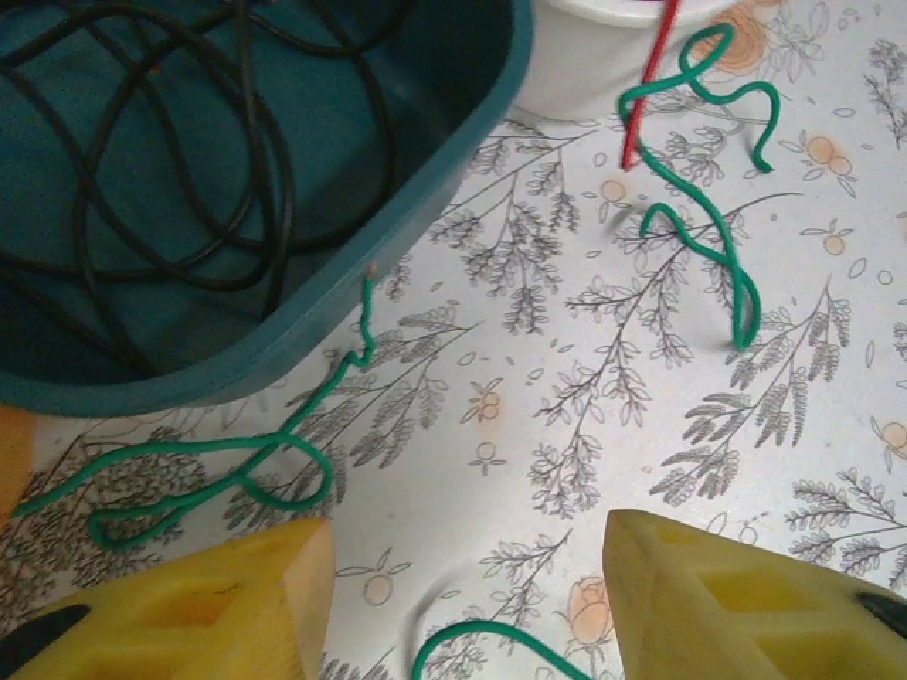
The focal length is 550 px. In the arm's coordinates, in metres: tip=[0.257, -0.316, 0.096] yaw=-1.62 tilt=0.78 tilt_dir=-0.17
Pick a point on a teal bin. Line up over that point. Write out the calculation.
Teal bin: pixel (451, 70)
Spot straight below the gripper: (437, 534)
Error right in the picture ≈ 0.003 m
Error up in the picture ≈ 0.144 m
Picture right, in the arm's axes = (cos(yaw), sin(yaw)) = (cos(-1.62), sin(-1.62)) = (-0.049, -0.999)
Picture up, in the arm's axes = (-sin(yaw), cos(yaw)) = (0.999, -0.049)
Move = error right × picture right + error up × picture up = 0.003 × (-0.049, -0.999) + 0.144 × (0.999, -0.049) = (0.144, -0.010) m
Goal = tip + move = (0.257, -0.316) + (0.144, -0.010) = (0.401, -0.326) m
Distance to move = √(0.144² + (-0.010)²) = 0.144 m
Lined up before the move (within 0.02 m)? 0.144 ≥ 0.02, so no
